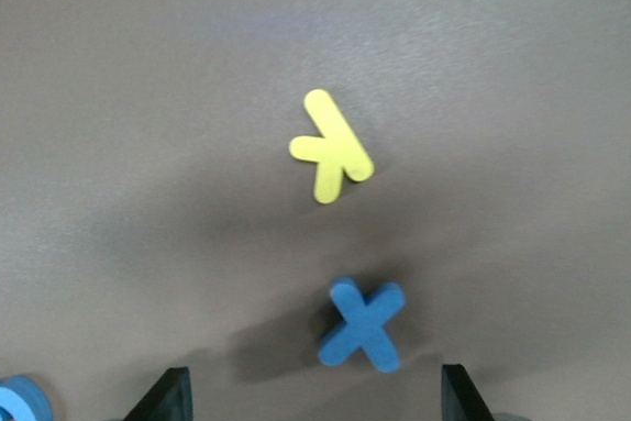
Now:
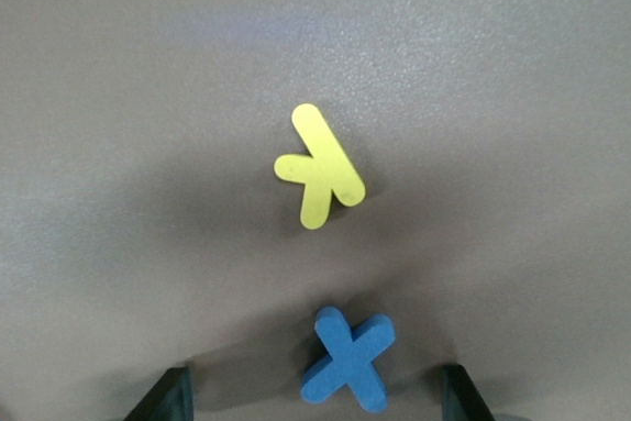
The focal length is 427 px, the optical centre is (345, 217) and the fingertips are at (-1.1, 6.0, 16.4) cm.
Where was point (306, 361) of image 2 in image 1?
[322, 326]
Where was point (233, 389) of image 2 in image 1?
[253, 360]
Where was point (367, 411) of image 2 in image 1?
[380, 371]
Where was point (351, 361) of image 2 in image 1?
[364, 325]
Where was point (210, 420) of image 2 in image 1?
[231, 394]
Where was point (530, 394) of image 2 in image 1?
[530, 375]
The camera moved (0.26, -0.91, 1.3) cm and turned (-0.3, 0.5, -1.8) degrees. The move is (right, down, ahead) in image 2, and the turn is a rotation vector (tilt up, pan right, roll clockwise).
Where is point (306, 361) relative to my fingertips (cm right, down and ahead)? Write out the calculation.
Match in image 1: (322, 326)
Lens distortion: small
Without the rotation = (322, 326) rotated by (0.3, -0.5, 1.8) degrees = (315, 323)
Shift in y = 323 - 361 = -38 px
Pixels from centre = 323 - 217 = 106 px
Depth = (focal length * move down - pixels from centre * move ahead) / shift = (427 * (-0.91) - 106 * 1.3) / (-38) = (-388.57 - 137.8) / (-38) = -526.37 / (-38) = 13.9 cm
Right of the camera = (x - centre x) * depth / focal length = (306 - 345) * 13.9 / 427 = -1.3 cm
Down from the camera = (y - centre y) * depth / focal length = (361 - 217) * 13.9 / 427 = 4.7 cm
From the fingertips = (right, down, depth) - fingertips = (-1.3, 4.7, 13.9) - (-1.1, 6.0, 16.4) = (-0.2, -1.3, -2.5) cm
Between the fingers? maybe
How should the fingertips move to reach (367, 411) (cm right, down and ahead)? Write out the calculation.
Match in image 1: (380, 371)
Lens distortion: small
Without the rotation = (380, 371) rotated by (0.3, -0.5, 1.8) degrees = (371, 369)
Shift in y = 369 - 411 = -42 px
Pixels from centre = 369 - 217 = 152 px
Depth = (focal length * move down - pixels from centre * move ahead) / shift = (427 * (-0.91) - 152 * 1.3) / (-42) = (-388.57 - 197.6) / (-42) = -586.17 / (-42) = 14.0 cm
Right of the camera = (x - centre x) * depth / focal length = (367 - 345) * 14.0 / 427 = 0.7 cm
Down from the camera = (y - centre y) * depth / focal length = (411 - 217) * 14.0 / 427 = 6.4 cm
From the fingertips = (right, down, depth) - fingertips = (0.7, 6.4, 14.0) - (-1.1, 6.0, 16.4) = (1.8, 0.4, -2.4) cm
Between the fingers? yes
